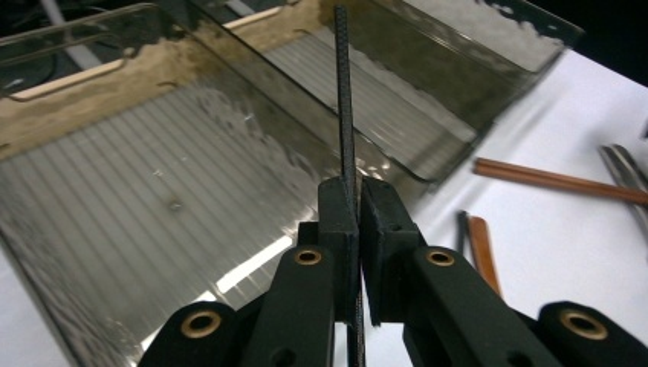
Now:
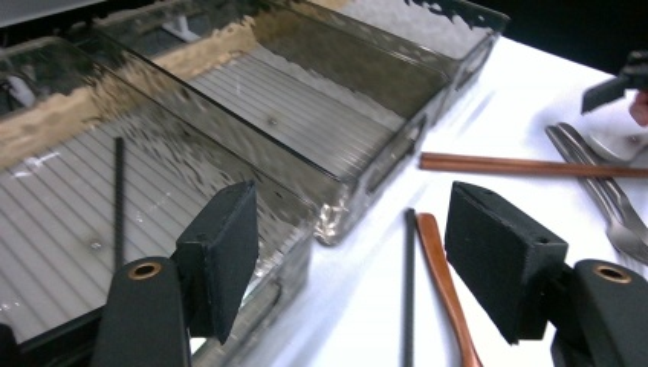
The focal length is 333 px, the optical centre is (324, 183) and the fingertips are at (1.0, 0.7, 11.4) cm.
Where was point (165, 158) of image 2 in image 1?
[238, 132]
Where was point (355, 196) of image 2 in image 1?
[423, 196]
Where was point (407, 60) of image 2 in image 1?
[479, 66]
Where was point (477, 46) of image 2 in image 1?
[550, 59]
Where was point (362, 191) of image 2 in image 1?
[431, 193]
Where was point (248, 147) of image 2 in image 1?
[326, 133]
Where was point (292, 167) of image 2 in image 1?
[375, 162]
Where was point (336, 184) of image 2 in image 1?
[419, 185]
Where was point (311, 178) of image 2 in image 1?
[392, 174]
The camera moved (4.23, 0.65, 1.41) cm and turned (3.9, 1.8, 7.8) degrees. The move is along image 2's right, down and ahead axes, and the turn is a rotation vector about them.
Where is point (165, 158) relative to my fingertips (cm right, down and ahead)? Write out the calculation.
Match in image 1: (238, 132)
Lens distortion: small
With the camera's turn undone = (238, 132) rotated by (-3.9, -1.8, -7.8) degrees = (223, 167)
Parallax in x = 223 − 165 = 58 px
Pixels from centre = 223 − 324 = -101 px
Depth = (focal length × move right − pixels from centre × move ahead) / parallax = (333 × 4.23 − (-101) × 1.41) / 58 = (1408.59 − (-142.41)) / 58 = 1551 / 58 = 26.7 cm
Right of the camera = (x − centre x) × depth / focal length = (165 − 324) × 26.7 / 333 = -12.7 cm
Down from the camera = (y − centre y) × depth / focal length = (158 − 183) × 26.7 / 333 = -2.0 cm
From the fingertips = (right, down, depth) − fingertips = (-12.7, -2.0, 26.7) − (1.0, 0.7, 11.4) = (-13.7, -2.7, 15.3) cm
Would the fingertips close on that exact spot? no
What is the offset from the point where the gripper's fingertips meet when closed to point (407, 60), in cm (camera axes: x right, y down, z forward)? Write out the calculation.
Match in image 1: (479, 66)
Lens distortion: small
With the camera's turn undone = (479, 66) rotated by (-3.9, -1.8, -7.8) degrees = (448, 74)
Parallax in x = 448 − 407 = 41 px
Pixels from centre = 448 − 324 = 124 px
Depth = (focal length × move right − pixels from centre × move ahead) / parallax = (333 × 4.23 − 124 × 1.41) / 41 = (1408.59 − 174.84) / 41 = 1233.75 / 41 = 30.1 cm
Right of the camera = (x − centre x) × depth / focal length = (407 − 324) × 30.1 / 333 = 7.5 cm
Down from the camera = (y − centre y) × depth / focal length = (60 − 183) × 30.1 / 333 = -11.1 cm
From the fingertips = (right, down, depth) − fingertips = (7.5, -11.1, 30.1) − (1.0, 0.7, 11.4) = (6.5, -11.8, 18.7) cm
Would the fingertips close on that exact spot? no
